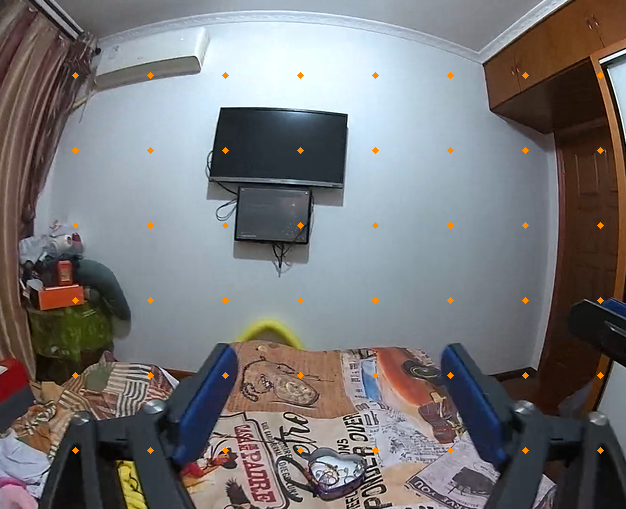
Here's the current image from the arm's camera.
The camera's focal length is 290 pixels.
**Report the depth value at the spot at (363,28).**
1.58 metres

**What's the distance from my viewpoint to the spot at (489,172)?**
1.68 metres

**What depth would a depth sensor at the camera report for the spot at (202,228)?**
1.56 metres

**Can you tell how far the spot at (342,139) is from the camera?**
1.52 metres

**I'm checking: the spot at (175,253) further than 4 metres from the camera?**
no

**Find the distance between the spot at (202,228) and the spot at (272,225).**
0.42 metres

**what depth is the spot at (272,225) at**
1.52 metres

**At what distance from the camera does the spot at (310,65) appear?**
1.56 metres

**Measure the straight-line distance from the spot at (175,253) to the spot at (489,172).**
2.08 metres

